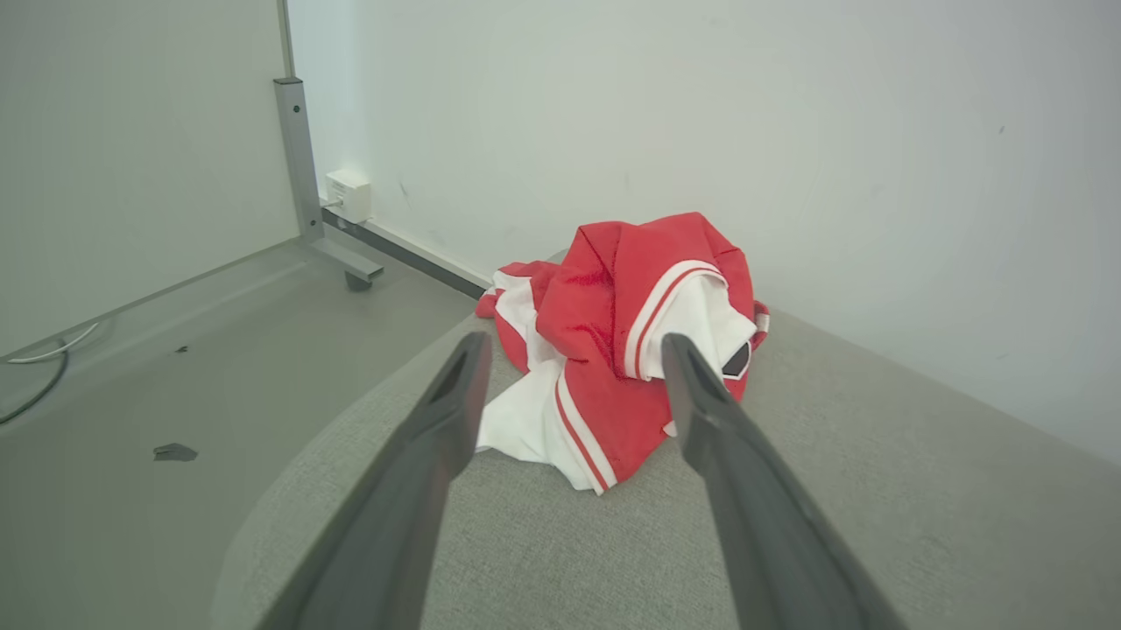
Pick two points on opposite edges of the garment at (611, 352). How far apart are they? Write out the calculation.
Actual size: about 15.4 cm
Opposite edges: (562, 260), (660, 443)
Size in the image = sqrt((660 - 562)^2 + (443 - 260)^2) = 208 px
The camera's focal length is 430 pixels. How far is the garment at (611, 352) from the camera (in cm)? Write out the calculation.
Depth = focal length * actual size / size in the image = 430 * 15.4 / 208 = 31.8 cm
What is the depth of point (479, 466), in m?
0.267
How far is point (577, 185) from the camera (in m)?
0.691
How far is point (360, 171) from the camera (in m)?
0.866
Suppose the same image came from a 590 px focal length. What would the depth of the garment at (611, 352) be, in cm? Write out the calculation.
Depth = focal length * actual size / size in the image = 590 * 15.4 / 208 = 43.7 cm
